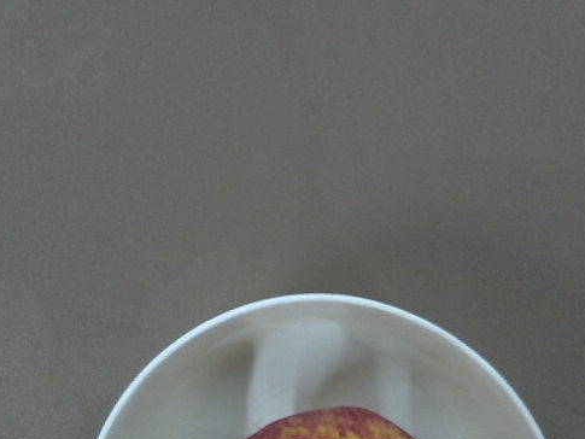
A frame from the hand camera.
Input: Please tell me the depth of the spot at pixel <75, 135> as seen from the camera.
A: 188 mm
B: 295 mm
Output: A
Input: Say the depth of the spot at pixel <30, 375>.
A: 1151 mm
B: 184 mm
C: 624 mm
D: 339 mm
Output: B
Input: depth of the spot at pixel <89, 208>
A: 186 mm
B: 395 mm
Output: A
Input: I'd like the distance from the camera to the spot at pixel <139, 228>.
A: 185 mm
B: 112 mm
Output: A
